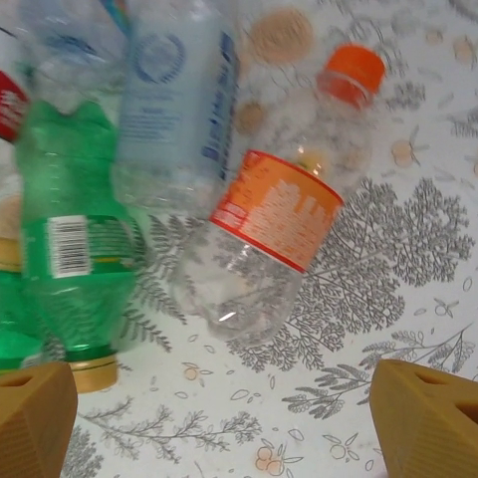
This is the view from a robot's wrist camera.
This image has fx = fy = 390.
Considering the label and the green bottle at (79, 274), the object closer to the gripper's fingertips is the label.
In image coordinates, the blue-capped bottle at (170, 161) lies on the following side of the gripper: left.
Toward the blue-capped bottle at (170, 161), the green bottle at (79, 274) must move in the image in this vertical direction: up.
